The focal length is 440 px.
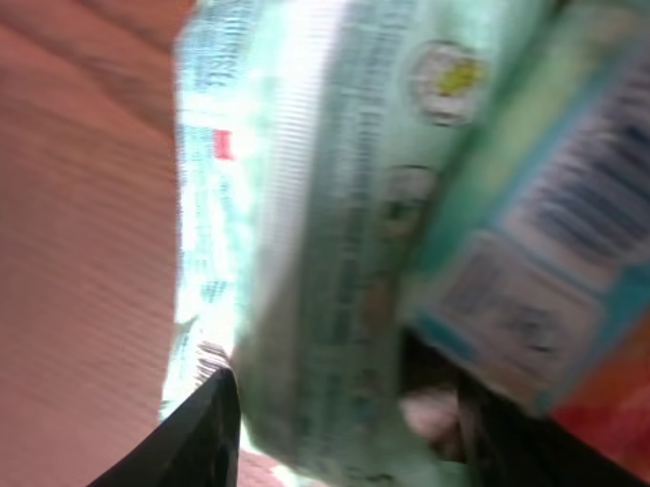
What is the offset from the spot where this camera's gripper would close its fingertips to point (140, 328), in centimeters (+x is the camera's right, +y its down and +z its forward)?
(-5.8, -0.9, 3.9)

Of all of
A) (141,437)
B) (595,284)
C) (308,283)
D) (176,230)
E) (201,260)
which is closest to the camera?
(595,284)

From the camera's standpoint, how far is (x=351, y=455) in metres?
0.081

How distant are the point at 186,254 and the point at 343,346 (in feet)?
0.154

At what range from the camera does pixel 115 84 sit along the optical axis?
118 mm

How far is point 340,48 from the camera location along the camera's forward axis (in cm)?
6.5

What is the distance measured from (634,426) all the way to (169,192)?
11.4 cm

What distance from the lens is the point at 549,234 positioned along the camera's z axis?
51 millimetres

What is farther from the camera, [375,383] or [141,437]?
[141,437]

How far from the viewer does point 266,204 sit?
0.254 ft

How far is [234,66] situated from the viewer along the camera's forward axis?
76mm

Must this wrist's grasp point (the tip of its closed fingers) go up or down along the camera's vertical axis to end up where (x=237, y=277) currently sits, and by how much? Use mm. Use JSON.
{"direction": "up", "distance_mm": 27}

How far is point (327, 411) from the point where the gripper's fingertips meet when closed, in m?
0.016

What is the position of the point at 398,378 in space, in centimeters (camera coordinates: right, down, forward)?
(1.3, 2.4, 7.8)

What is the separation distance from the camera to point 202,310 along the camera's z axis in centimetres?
10.2

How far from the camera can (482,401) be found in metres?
0.076

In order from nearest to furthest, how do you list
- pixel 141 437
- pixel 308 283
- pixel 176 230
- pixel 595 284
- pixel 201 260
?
1. pixel 595 284
2. pixel 308 283
3. pixel 201 260
4. pixel 176 230
5. pixel 141 437

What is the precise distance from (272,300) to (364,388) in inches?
0.89

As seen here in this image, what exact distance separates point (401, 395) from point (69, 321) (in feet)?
0.370

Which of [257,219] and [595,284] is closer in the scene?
[595,284]

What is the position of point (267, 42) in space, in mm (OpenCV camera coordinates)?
(-9, -33, 72)

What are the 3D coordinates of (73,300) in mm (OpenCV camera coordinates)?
(-78, 18, 138)

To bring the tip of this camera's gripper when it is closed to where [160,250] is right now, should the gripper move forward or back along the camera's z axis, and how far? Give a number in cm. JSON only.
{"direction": "forward", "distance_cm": 3.1}

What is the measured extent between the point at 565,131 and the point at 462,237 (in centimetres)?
1.7

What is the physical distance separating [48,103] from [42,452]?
0.121 m

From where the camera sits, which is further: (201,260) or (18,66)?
(18,66)

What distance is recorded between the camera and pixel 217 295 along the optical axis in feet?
0.319
